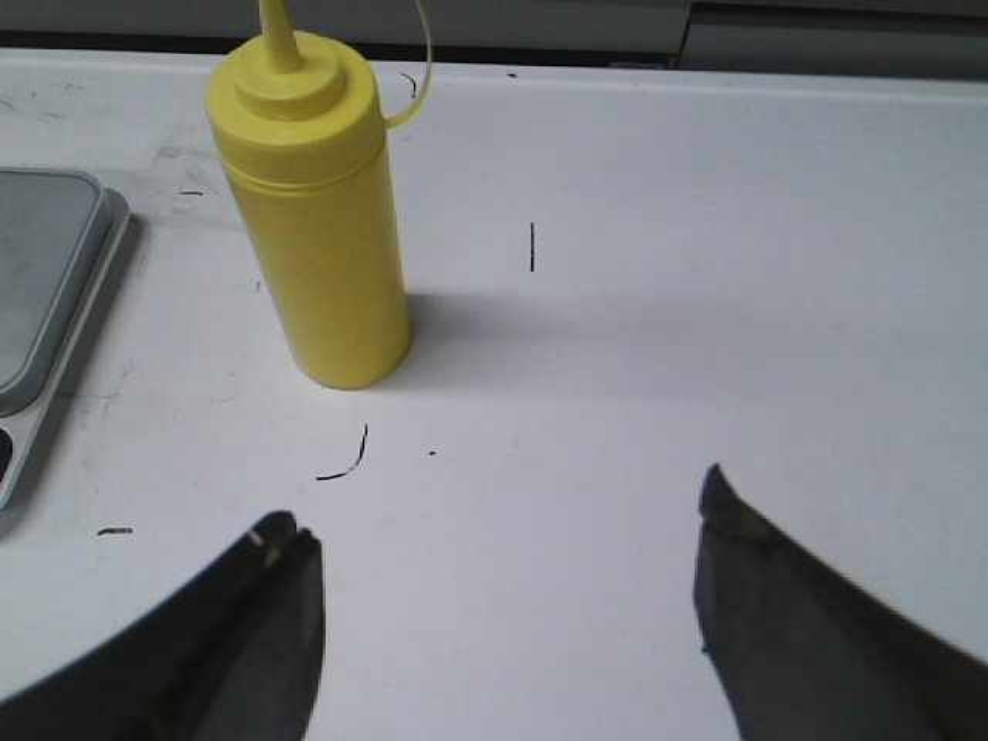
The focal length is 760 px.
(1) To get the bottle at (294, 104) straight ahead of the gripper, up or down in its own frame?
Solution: up
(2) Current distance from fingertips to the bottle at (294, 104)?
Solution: 19.3 centimeters
